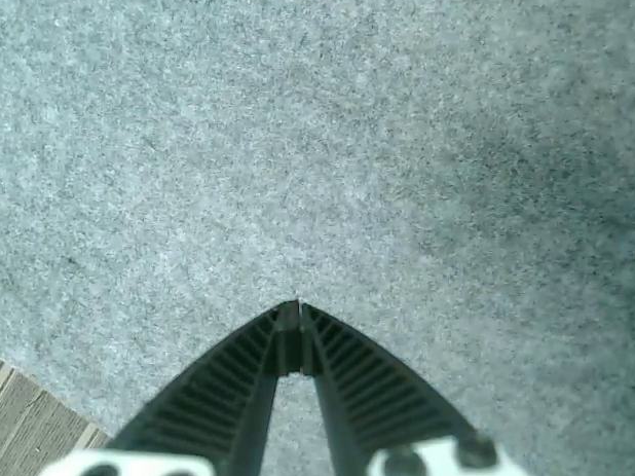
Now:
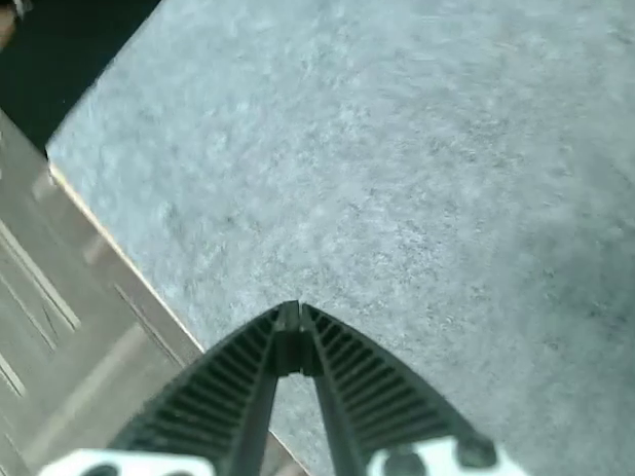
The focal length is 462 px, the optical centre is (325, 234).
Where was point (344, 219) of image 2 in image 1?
[212, 243]
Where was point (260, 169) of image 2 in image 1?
[95, 192]
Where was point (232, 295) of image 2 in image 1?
[97, 348]
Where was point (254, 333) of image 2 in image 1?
on the gripper
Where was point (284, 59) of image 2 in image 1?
[90, 41]
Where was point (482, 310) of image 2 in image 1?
[382, 323]
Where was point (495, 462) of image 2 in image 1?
on the gripper
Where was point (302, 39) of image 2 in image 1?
[108, 11]
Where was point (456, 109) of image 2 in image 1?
[322, 91]
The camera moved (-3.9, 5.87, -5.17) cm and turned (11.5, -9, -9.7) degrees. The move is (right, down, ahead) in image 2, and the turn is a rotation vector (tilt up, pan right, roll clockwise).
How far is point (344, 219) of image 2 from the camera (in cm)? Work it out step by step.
In image 1: (212, 243)
Lens distortion: small
Without the rotation = (212, 243) rotated by (-11.5, 9, 9.7) degrees = (277, 322)
Disparity in y = 322 - 219 = 103 px
Pixels from centre = 322 - 234 = 88 px
Depth = (focal length * move down - pixels from centre * move ahead) / disparity = (462 * 5.87 - 88 * (-5.17)) / 103 = (2711.94 - (-454.96)) / 103 = 3166.9 / 103 = 30.7 cm
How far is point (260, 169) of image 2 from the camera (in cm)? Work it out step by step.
In image 1: (95, 192)
Lens distortion: small
Without the rotation = (95, 192) rotated by (-11.5, 9, 9.7) degrees = (182, 255)
Disparity in y = 255 - 169 = 86 px
Pixels from centre = 255 - 234 = 21 px
Depth = (focal length * move down - pixels from centre * move ahead) / disparity = (462 * 5.87 - 21 * (-5.17)) / 86 = (2711.94 - (-108.57)) / 86 = 2820.51 / 86 = 32.8 cm
